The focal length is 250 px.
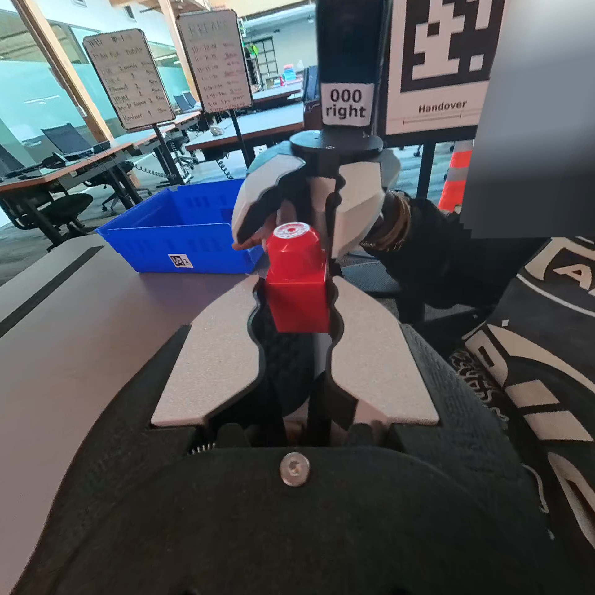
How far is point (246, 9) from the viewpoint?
4.581 m

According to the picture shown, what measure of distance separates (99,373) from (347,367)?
0.383 m

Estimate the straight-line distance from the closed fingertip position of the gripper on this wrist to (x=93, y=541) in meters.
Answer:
0.119

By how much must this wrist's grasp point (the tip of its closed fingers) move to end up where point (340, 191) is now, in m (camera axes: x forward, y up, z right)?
(-0.001, 0.050, 0.025)

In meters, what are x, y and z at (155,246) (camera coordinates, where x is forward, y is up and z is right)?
(0.440, 0.090, -0.251)

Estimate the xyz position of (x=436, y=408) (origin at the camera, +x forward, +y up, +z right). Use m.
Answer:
(0.064, -0.029, 0.036)

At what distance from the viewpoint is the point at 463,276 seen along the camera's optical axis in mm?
341

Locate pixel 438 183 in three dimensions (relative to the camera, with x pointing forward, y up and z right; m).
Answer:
(2.261, 1.029, 1.282)

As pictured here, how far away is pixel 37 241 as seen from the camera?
308.4cm

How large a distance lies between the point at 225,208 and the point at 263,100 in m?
2.368

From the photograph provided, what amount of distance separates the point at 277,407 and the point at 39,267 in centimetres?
77.1

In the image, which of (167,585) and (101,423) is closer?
(167,585)

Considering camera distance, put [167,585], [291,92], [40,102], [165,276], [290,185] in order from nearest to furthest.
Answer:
[167,585], [290,185], [165,276], [291,92], [40,102]

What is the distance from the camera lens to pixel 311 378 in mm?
263

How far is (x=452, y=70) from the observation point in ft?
1.447

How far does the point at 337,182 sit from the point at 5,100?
628.4cm

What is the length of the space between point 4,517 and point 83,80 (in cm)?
710.2

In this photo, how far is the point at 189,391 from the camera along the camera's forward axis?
0.069 metres

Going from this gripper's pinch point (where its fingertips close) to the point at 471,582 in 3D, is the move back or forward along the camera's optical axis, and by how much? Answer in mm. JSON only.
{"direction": "back", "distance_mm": 107}

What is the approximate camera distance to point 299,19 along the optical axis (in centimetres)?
470.9

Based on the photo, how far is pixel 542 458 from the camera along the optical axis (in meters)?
0.181

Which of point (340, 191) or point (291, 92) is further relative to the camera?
point (291, 92)

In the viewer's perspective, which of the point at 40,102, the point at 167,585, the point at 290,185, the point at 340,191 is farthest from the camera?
the point at 40,102

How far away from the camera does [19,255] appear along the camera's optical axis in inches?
111.67

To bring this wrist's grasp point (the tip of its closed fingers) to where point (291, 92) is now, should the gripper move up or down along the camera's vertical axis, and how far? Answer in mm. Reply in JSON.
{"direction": "up", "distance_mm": 1880}

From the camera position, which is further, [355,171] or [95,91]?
[95,91]

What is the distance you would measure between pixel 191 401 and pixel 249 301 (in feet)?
0.154
